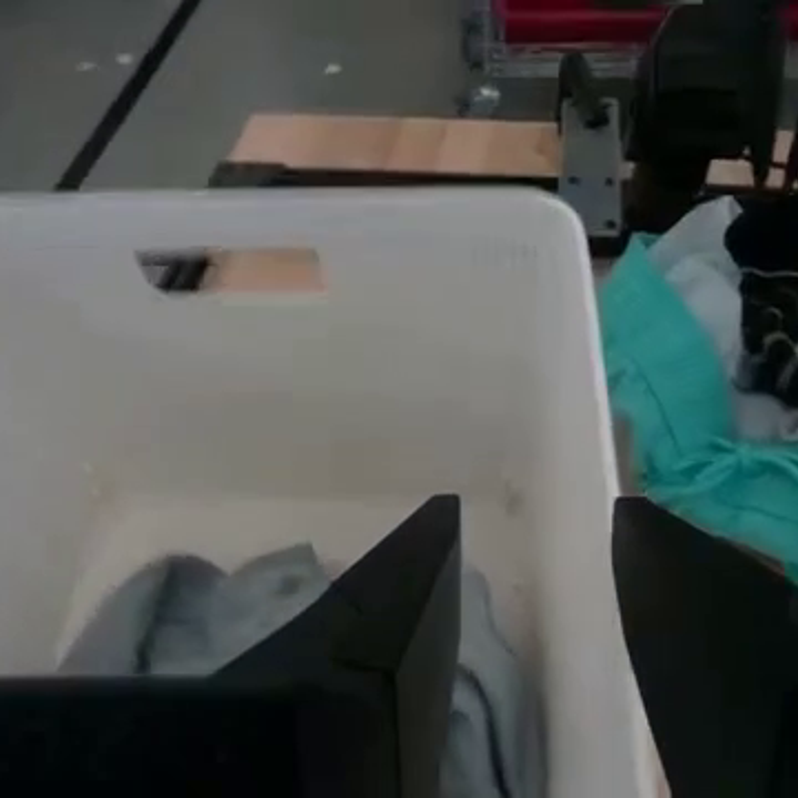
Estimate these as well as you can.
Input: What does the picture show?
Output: A black gripper reaches over a white plastic bin holding grey fabric, with teal, white and black cloth beside it and a wooden surface behind.
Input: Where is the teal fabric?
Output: To the right of the bin
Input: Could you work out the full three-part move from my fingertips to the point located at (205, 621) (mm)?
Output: 144 to the left, then 164 down, then 196 forward
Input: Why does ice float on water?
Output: Ice floats because it is less dense than liquid water.
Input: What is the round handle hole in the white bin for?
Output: The handle hole in the white bin isn't round; it is a wide slot with straight edges.
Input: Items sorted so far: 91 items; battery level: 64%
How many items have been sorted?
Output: So far, 91 items have been sorted.
